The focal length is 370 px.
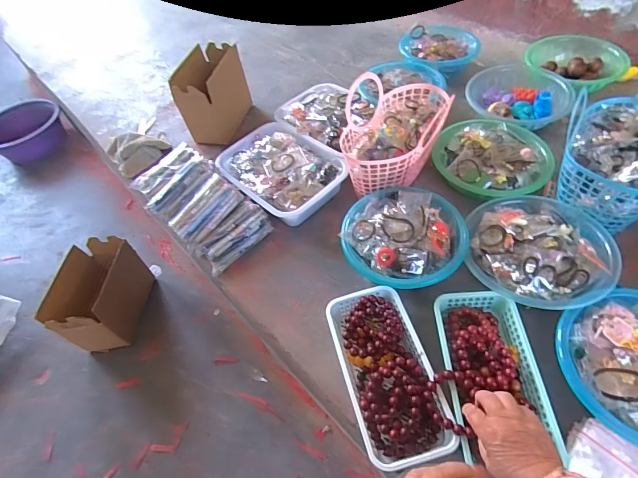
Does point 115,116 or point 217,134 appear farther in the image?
point 115,116

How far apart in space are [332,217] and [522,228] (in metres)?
0.377

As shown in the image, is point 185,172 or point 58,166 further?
point 58,166

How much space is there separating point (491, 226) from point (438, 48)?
663 mm

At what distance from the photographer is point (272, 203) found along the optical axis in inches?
30.82

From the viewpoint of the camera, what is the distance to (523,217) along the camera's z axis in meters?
0.686

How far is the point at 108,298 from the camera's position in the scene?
2.566 feet

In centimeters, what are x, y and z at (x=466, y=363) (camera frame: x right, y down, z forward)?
(22.5, 18.9, 55.6)

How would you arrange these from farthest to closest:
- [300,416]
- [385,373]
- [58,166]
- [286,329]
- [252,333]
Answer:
[58,166], [252,333], [300,416], [286,329], [385,373]

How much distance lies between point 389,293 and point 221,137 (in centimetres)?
65.0

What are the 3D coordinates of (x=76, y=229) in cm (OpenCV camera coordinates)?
(-73.4, -2.8, 110.7)

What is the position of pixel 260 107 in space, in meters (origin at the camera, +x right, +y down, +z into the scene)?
(-0.183, -0.408, 1.136)

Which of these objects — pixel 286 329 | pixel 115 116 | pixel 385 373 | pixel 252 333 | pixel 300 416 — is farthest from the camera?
pixel 115 116

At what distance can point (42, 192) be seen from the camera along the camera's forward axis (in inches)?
49.47

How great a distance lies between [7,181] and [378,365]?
4.741 feet

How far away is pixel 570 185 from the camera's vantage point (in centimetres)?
65.8

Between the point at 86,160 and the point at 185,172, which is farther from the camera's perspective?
the point at 86,160

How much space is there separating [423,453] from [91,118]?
4.267 feet

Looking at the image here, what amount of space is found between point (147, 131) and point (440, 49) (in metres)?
0.887

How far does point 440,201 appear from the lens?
0.702 m

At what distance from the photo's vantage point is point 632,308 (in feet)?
1.874

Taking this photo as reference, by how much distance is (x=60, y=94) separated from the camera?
1.284 meters

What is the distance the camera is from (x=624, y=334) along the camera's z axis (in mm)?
520
